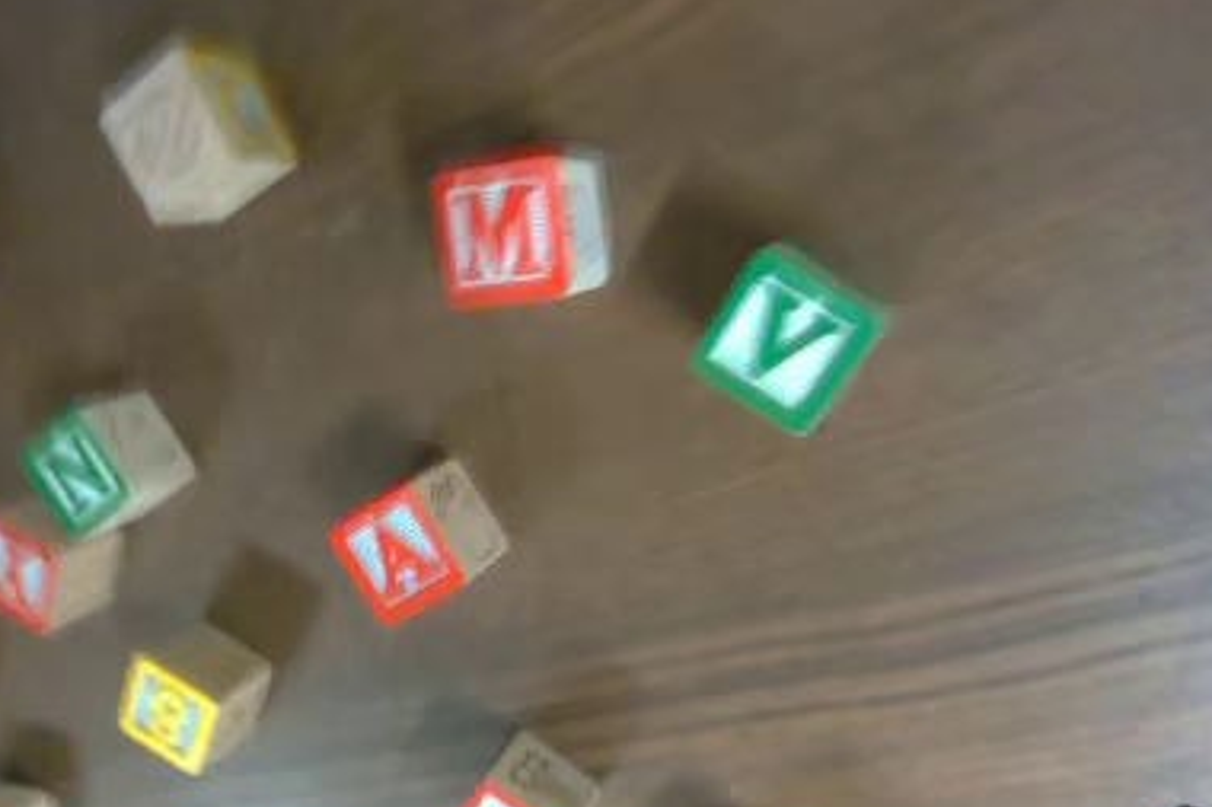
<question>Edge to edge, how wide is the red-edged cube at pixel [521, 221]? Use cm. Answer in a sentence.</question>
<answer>I'd estimate 4cm.</answer>
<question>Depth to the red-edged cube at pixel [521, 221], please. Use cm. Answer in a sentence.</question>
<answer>I'd say 23cm.</answer>
